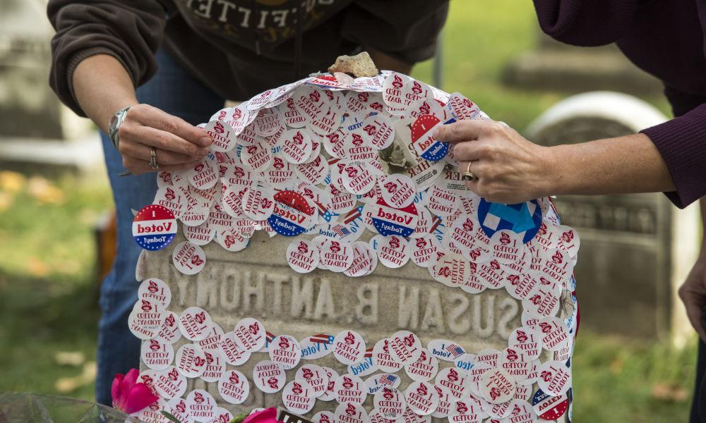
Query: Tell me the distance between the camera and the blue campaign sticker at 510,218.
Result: about 1.36 m
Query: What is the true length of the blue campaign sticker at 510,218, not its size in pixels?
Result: about 0.07 m
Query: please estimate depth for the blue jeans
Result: about 1.73 m
